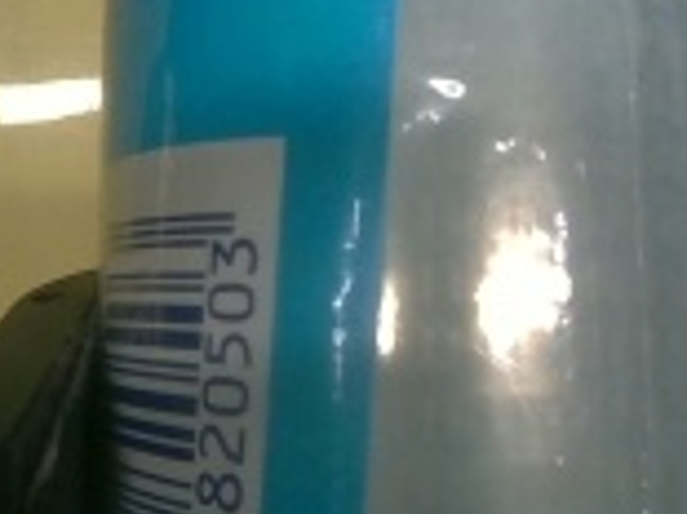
> So how far away from us is the can near (441, 276) in this picture? A rough figure will do. Write numbers in words.
Seven centimetres
> Along the viewing direction, how far away is the surface at (445, 432)? A rough figure will do. Write numbers in words.
Seven centimetres
> How distant is the can near (441, 276) from the surface at (445, 432)? A rough figure will do. Write numbers in words.
One centimetre
> I'd like the distance from the camera to the surface at (135, 343). A rough figure will do. Write numbers in words.
Eight centimetres
> What's the depth of the surface at (285, 19) in this frame? A rough figure will do. Write numbers in words.
Seven centimetres
> Distance of the surface at (538, 401) from the lens? A rough figure will do. Write numbers in words.
Seven centimetres
> How far away does the surface at (569, 290) sit from the point where this was shot? A rough figure will do. Write numbers in words.
Seven centimetres
